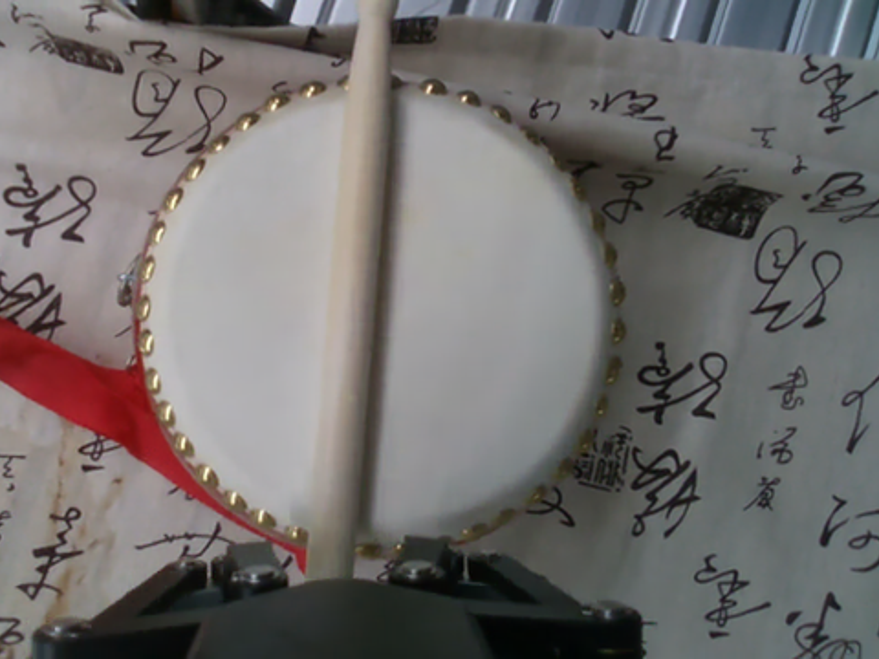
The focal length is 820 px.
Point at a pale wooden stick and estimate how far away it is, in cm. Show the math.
Pixel: (358, 229)
Edge pixels: (331, 288), (376, 291)
Size in pixels = √((376 − 331)² + (291 − 288)²) = 45 px
Actual size ≈ 1.5 cm
Depth = focal length × actual size / size in pixels = 820 × 1.5 / 45 = 27.3 cm
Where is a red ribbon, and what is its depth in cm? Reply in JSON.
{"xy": [94, 394], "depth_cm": 36.6}
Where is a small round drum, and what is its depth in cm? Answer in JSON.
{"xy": [500, 332], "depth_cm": 27.0}
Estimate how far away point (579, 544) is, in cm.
38.4
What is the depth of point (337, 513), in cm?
25.8
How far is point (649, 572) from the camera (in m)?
0.39
